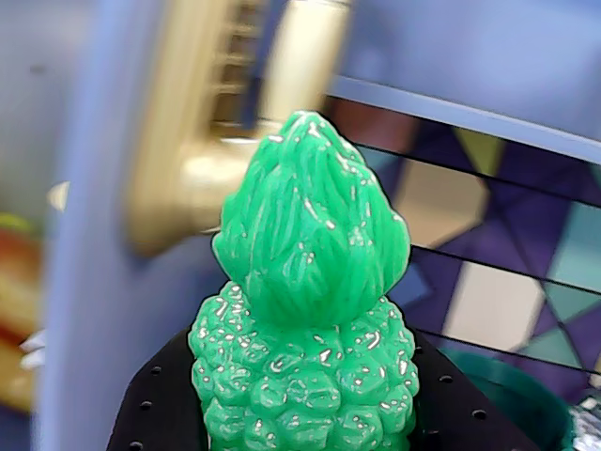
The estimated depth of the point at (477,253) from the camera is 41.2 centimetres.
The estimated depth of the point at (443,206) from the camera is 40.8 centimetres.
The estimated depth of the point at (409,164) from the camera is 40.4 centimetres.
The estimated depth of the point at (468,322) from the camera is 42.5 centimetres.
Between the point at (468,322) and the point at (409,164), the distance is 11.8 centimetres.
Straight-line distance, the point at (477,253) to the point at (443,206): 4.0 centimetres.
